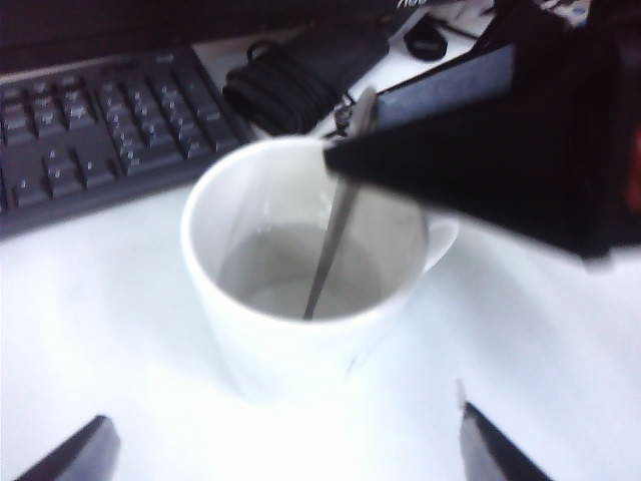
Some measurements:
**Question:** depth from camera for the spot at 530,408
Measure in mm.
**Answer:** 251 millimetres from the camera.

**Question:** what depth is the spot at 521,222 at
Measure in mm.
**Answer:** 126 millimetres or so.

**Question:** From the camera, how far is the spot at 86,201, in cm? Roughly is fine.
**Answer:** Estimated at 28 centimetres.

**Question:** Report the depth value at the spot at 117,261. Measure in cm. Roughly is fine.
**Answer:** The camera is 28 centimetres from the spot at 117,261.

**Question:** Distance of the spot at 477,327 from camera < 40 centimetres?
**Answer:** yep

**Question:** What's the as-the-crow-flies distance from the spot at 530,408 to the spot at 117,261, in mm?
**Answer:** My estimate is 255 millimetres.

